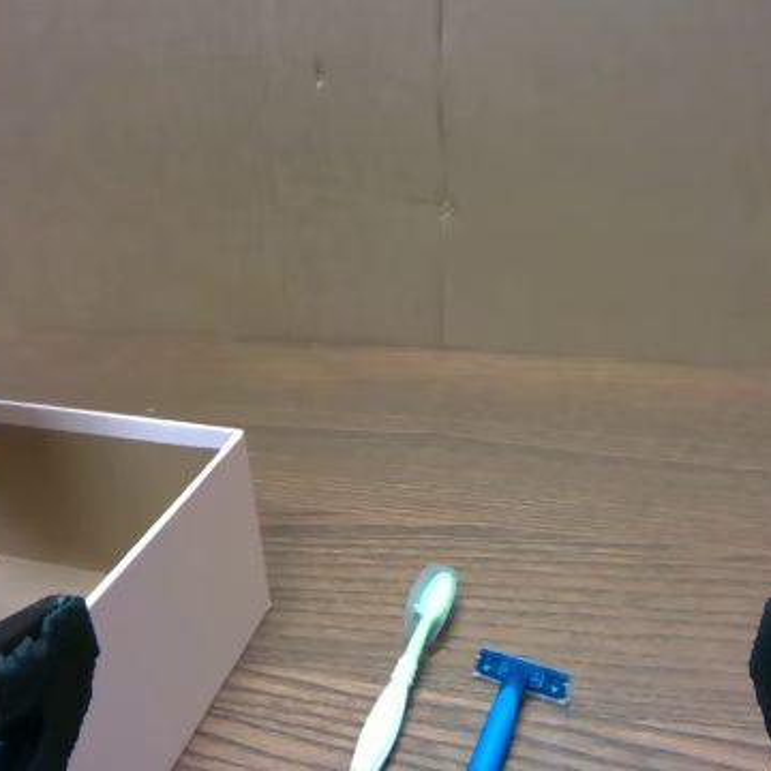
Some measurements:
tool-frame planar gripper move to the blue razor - 4.6 cm right; 16.8 cm down.
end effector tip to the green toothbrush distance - 25.1 cm.
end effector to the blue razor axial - 14.8 cm.
